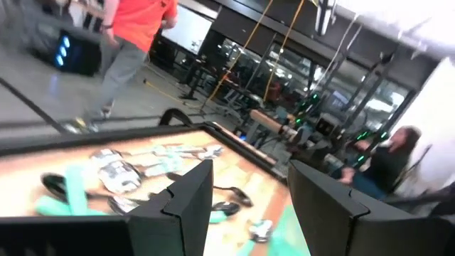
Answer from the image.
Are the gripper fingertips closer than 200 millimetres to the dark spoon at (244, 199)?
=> no
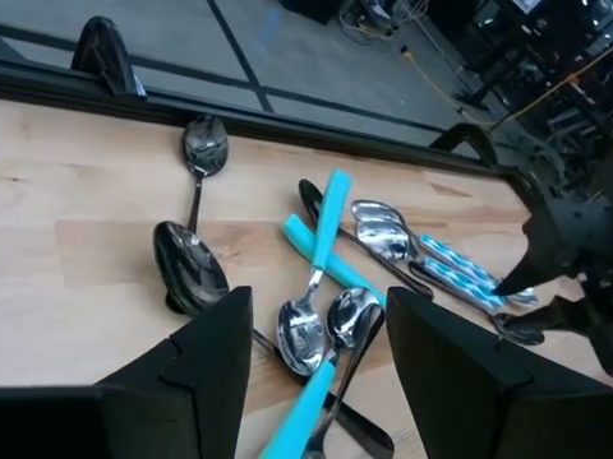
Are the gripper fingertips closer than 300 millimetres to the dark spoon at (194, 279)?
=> yes
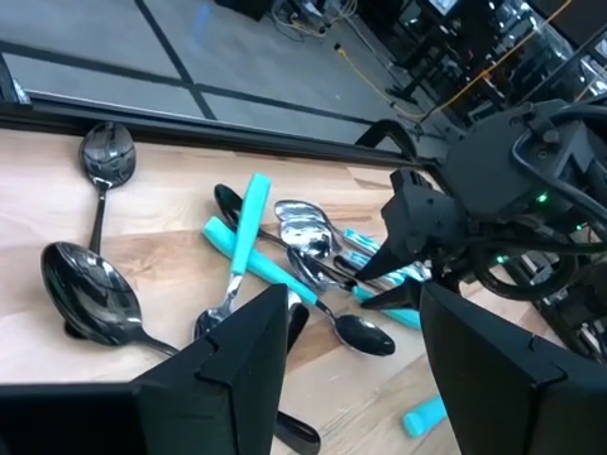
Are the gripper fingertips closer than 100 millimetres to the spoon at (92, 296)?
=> no
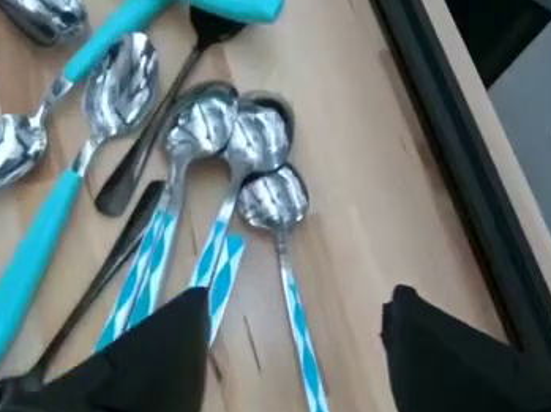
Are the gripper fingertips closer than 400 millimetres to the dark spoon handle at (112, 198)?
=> yes
